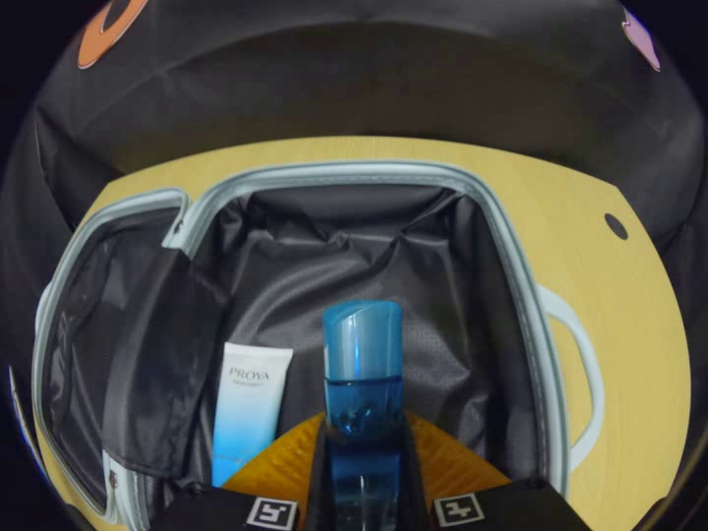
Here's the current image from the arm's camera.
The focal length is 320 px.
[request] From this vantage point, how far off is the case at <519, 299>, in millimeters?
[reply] 190 millimeters
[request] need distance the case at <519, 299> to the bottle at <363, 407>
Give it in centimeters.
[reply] 13.7 centimeters
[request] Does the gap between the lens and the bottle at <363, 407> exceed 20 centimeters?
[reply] no
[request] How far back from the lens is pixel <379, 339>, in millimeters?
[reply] 116 millimeters
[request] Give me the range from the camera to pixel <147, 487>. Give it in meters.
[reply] 0.132 meters
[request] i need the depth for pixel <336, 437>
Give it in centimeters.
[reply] 10.6 centimeters
